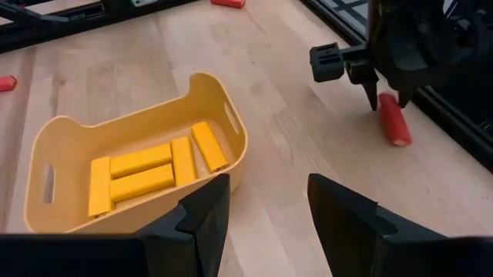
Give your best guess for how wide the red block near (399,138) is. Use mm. 25 millimetres
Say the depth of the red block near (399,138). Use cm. 29.5 centimetres
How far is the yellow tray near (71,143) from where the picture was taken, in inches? 11.1 inches
